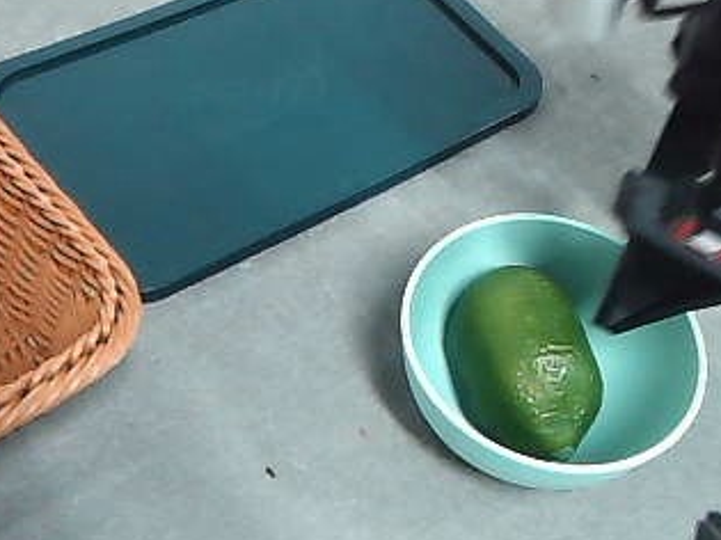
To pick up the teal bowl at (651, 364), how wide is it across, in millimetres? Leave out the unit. 117
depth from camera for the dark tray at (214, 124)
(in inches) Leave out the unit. 20.7
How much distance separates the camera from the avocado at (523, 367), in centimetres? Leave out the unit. 40.9
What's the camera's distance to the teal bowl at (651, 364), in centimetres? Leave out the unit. 42.8
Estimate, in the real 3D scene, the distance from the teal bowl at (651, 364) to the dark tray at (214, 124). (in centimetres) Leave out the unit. 24.2
